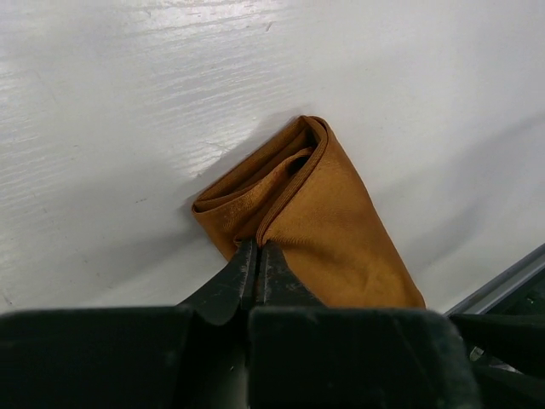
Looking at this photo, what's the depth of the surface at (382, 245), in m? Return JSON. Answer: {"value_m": 0.212}
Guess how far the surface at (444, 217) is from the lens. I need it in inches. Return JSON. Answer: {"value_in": 10.6}
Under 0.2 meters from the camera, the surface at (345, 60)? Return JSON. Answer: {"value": true}
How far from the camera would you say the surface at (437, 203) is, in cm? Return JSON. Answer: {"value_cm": 25.6}
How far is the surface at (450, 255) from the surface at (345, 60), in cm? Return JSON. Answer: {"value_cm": 20.7}
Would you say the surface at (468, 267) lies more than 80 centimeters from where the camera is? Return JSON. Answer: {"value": false}
